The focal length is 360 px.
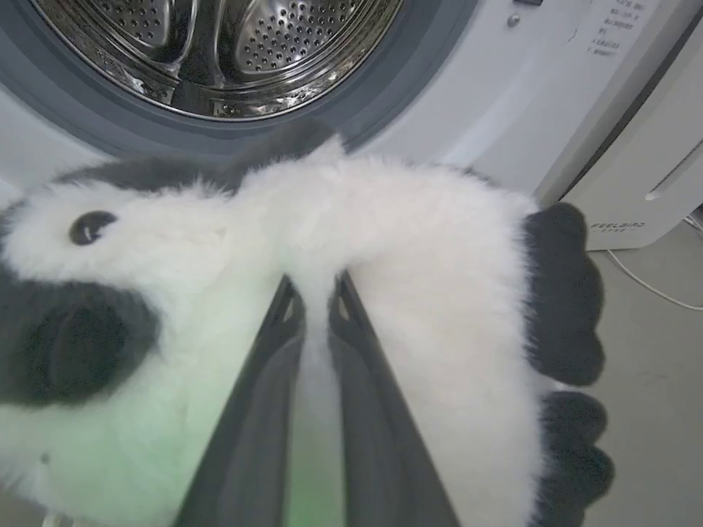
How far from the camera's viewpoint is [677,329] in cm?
77.5

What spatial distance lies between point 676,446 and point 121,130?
861 millimetres

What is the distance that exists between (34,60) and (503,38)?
326 mm

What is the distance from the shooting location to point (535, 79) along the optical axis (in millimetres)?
289

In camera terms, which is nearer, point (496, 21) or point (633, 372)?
point (496, 21)

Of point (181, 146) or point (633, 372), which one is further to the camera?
point (633, 372)

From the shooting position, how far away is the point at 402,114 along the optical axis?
11.60 inches

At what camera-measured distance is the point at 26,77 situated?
0.211m

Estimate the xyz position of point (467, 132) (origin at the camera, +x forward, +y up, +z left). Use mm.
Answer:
(320, 116, -101)

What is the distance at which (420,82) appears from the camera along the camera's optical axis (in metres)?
0.277

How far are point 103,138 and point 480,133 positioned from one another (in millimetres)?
310

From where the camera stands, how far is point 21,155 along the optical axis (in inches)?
9.70

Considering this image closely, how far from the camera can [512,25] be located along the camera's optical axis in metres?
0.261

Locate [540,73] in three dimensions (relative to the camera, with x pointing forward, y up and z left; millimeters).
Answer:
(286, 150, -148)

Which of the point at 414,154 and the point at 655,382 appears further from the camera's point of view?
the point at 655,382

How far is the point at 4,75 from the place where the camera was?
0.677 ft

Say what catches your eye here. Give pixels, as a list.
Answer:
- plush toy (429, 249)
- open steel drum (209, 44)

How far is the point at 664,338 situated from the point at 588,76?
27.94 inches
